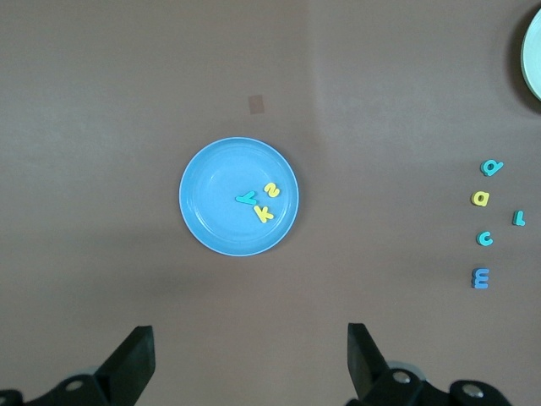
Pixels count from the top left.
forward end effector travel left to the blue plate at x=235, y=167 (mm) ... 401
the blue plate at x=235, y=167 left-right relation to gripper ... left
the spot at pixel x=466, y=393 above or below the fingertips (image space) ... below
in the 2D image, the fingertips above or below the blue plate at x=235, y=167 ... below
